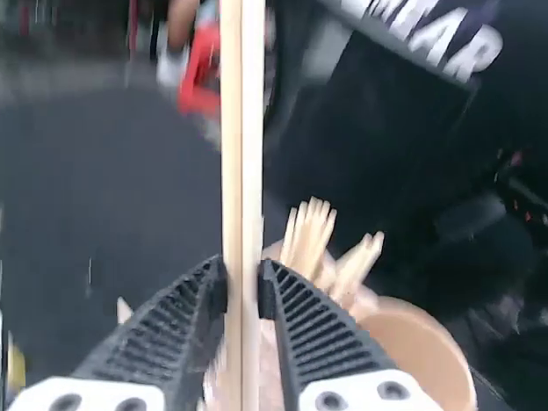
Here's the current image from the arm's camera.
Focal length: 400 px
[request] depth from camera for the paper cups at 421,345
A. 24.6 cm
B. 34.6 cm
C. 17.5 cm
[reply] A. 24.6 cm
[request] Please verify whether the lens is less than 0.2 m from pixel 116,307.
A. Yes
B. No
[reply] B. No
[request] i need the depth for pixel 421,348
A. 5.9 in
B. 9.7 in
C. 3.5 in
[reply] B. 9.7 in
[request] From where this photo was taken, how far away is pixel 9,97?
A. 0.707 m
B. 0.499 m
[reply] B. 0.499 m
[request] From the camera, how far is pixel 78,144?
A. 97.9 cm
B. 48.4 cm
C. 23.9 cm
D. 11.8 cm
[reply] B. 48.4 cm
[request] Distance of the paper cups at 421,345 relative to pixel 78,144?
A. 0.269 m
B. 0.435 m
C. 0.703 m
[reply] B. 0.435 m
